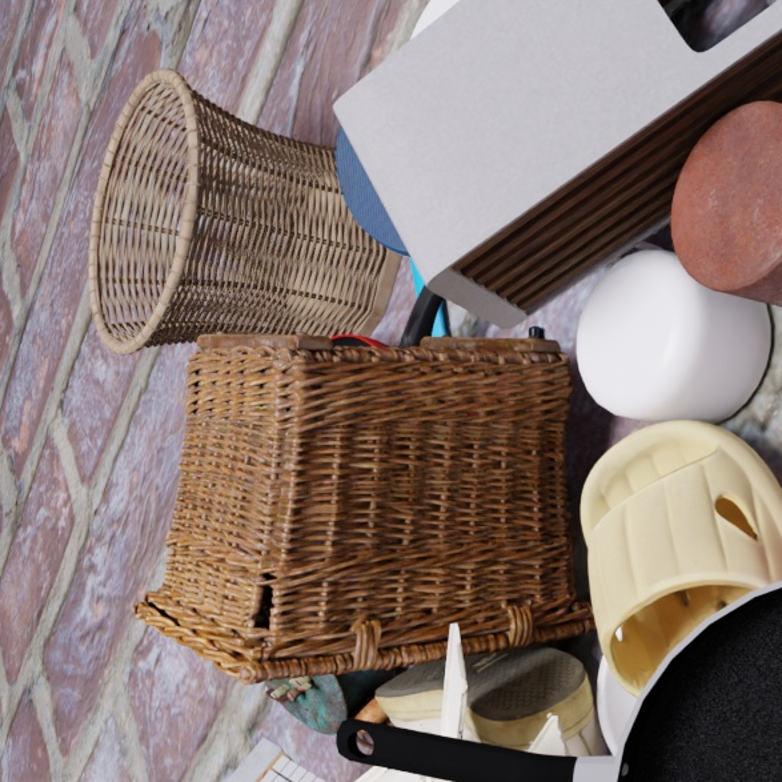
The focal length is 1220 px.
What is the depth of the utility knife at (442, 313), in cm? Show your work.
Edge pixels: (412, 256), (439, 337)
True size parallel to the image plane ≈ 6.6 cm
Size in the image = √((439 − 412)² + (337 − 256)²) = 85 px
Depth = focal length × true size ÷ size in the image = 1220 × 6.6 ÷ 85 = 94.7 cm
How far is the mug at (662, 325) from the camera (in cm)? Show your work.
Edge pixels: (576, 336), (773, 336)
True size parallel to the image plane ≈ 11.1 cm
Size in the image = 773 − 576 = 197 px
Depth = focal length × true size ÷ size in the image = 1220 × 11.1 ÷ 197 = 68.7 cm
